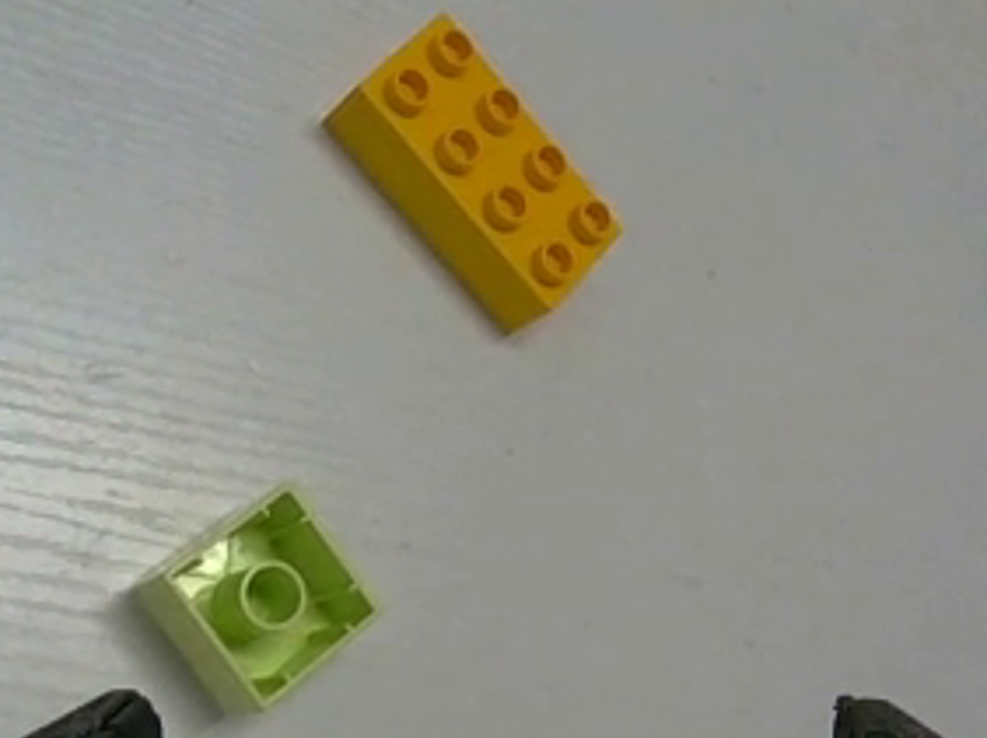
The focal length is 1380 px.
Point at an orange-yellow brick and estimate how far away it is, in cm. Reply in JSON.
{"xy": [432, 124], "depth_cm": 29.6}
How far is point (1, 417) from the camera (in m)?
0.26
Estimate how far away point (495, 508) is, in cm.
31.3
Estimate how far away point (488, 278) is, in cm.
30.9
